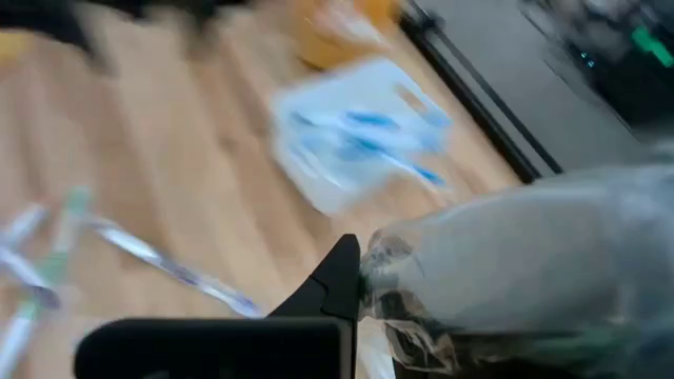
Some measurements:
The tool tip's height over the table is 264 millimetres.
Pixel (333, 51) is 53 millimetres above the table.
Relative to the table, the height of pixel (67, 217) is 0 millimetres.
